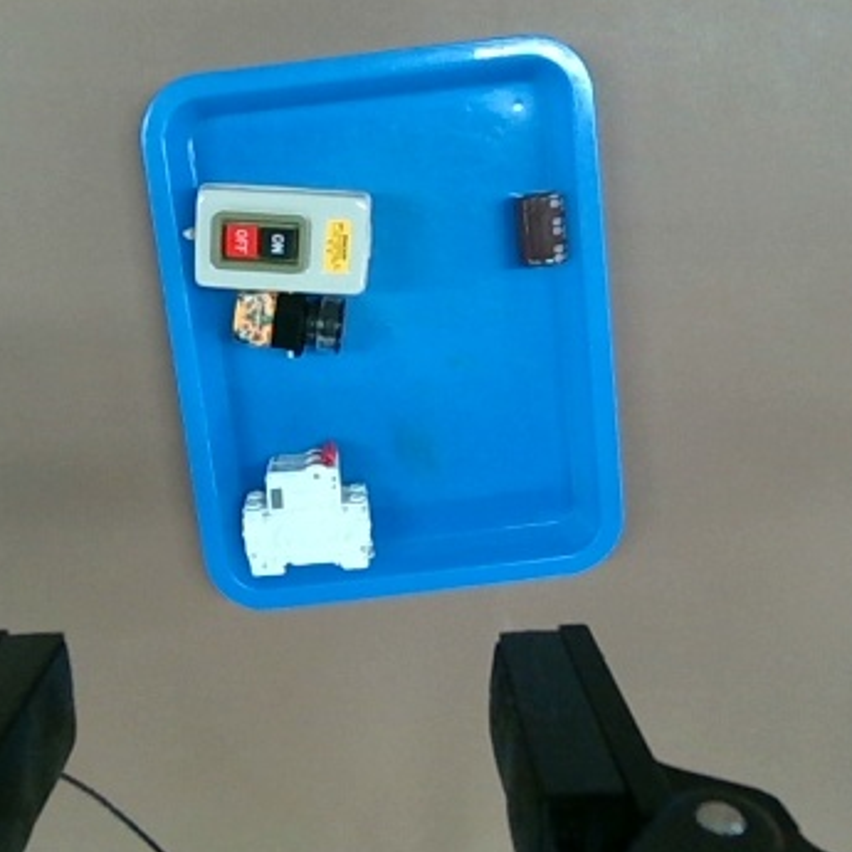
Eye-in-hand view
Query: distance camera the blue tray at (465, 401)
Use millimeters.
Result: Estimated at 613 millimeters.
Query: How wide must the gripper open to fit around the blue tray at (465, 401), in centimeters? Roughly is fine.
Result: Just about 26 centimeters.
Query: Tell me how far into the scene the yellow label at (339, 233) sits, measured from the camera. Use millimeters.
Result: Looks like 541 millimeters.
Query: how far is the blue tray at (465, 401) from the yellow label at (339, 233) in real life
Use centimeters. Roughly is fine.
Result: That's roughly 15 centimeters.
